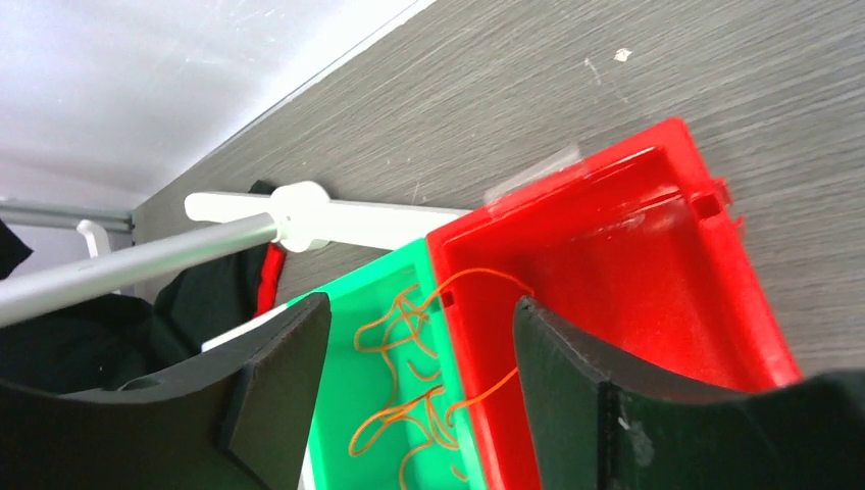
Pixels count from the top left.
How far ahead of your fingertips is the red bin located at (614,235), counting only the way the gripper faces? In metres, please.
0.077
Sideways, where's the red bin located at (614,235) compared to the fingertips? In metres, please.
right 0.105
